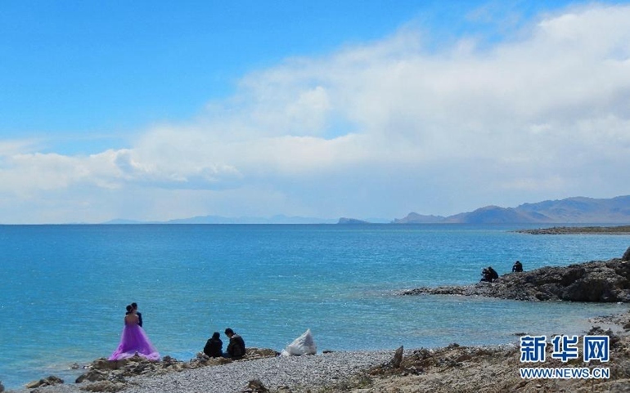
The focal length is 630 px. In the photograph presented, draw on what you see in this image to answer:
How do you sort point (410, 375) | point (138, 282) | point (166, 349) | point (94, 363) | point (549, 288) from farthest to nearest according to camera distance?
point (138, 282)
point (549, 288)
point (166, 349)
point (94, 363)
point (410, 375)

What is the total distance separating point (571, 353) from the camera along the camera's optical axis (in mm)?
10461

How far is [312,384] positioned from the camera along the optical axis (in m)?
14.4

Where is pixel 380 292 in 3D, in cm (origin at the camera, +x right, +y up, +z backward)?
(430, -630, -4100)

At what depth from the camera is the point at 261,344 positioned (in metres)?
25.3

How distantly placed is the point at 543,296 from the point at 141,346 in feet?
77.4

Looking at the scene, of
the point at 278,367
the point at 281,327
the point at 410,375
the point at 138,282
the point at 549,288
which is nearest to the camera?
the point at 410,375

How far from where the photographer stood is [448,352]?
15.9m

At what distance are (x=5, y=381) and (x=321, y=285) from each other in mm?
28978

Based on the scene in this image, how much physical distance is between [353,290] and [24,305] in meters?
21.1

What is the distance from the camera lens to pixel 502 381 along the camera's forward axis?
34.9 ft

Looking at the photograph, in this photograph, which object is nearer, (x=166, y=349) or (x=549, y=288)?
(x=166, y=349)

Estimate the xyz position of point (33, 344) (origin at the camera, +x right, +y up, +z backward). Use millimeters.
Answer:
(-11705, -6150, -26078)

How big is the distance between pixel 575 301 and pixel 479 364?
2444 centimetres

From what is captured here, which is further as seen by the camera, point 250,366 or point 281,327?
point 281,327

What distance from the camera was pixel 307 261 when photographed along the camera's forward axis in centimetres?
7944

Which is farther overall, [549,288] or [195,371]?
[549,288]

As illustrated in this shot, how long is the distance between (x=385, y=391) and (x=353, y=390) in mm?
1249

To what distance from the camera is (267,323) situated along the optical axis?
3003cm

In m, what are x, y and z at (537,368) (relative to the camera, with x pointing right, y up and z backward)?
(3.71, -2.89, -10.50)

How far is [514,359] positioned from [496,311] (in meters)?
20.5

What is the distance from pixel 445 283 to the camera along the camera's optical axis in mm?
47062

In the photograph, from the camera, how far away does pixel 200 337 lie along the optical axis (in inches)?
1070
